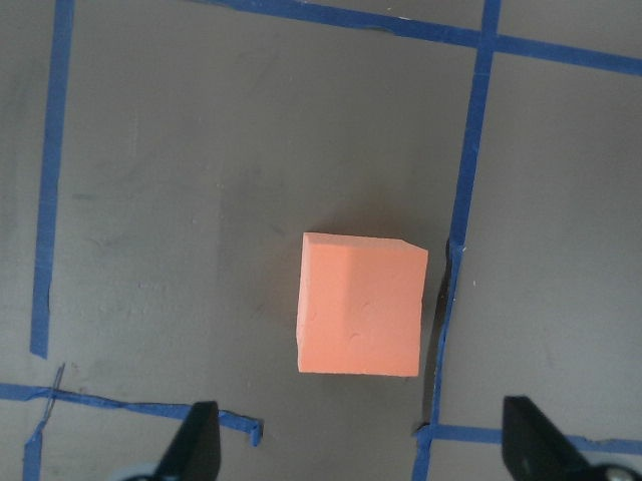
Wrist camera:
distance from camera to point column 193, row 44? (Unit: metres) 0.255
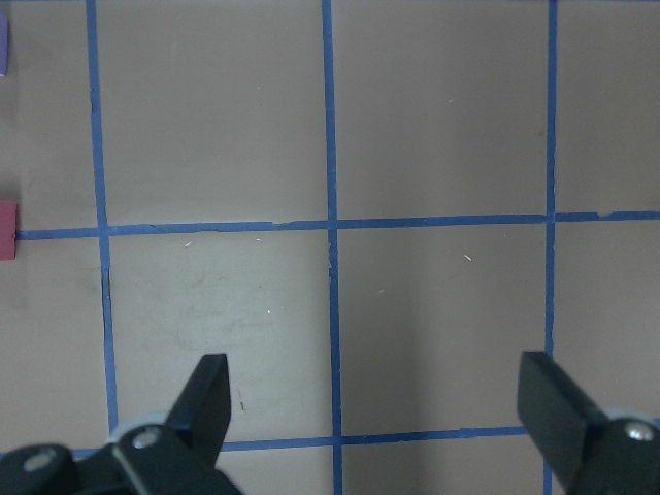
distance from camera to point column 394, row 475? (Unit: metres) 0.538
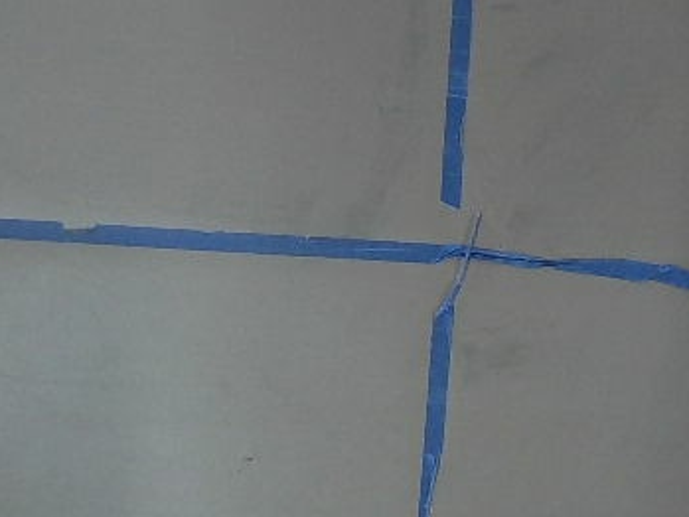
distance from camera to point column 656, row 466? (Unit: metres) 0.454
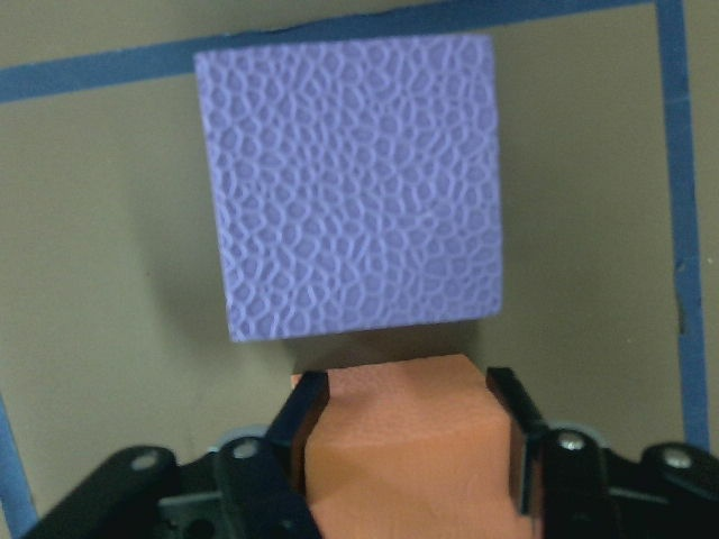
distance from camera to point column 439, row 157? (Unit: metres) 0.109
